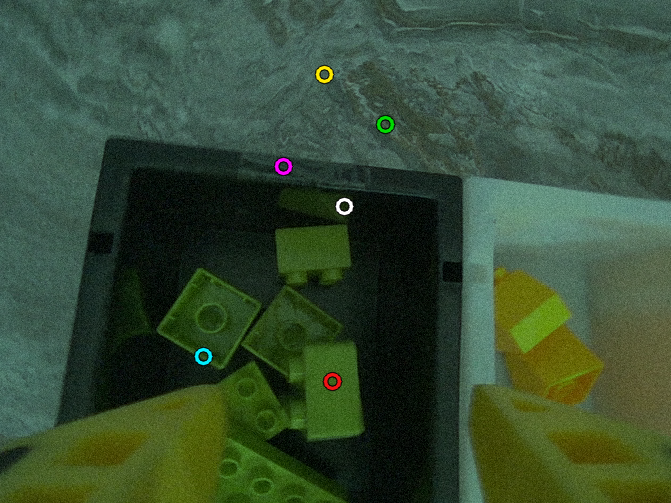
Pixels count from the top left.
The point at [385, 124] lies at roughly 9.2 inches from the camera.
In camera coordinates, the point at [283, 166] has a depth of 5.4 inches.
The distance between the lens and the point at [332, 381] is 6.7 inches.
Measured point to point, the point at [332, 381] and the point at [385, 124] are 5.6 inches apart.
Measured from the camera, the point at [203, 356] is 6.8 inches away.
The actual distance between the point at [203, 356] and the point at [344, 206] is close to 3.4 inches.
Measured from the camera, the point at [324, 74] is 9.2 inches away.
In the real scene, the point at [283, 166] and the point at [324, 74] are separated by 4.7 inches, point to point.
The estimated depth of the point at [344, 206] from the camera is 6.2 inches.
